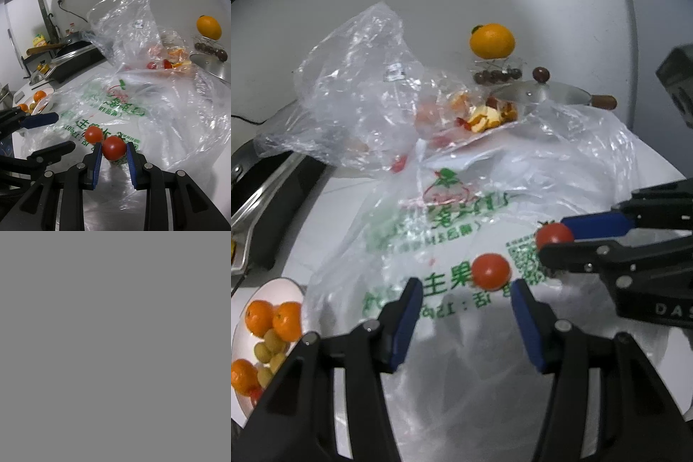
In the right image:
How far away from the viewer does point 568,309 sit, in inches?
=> Its depth is about 5.4 inches.
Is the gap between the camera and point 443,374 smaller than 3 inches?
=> No
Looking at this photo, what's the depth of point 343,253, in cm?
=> Depth: 19.3 centimetres.
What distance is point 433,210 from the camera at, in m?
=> Maybe 0.220 metres.
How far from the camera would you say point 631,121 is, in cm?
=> Around 57.8 centimetres.
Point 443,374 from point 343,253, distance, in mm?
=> Around 146 millimetres, point to point.
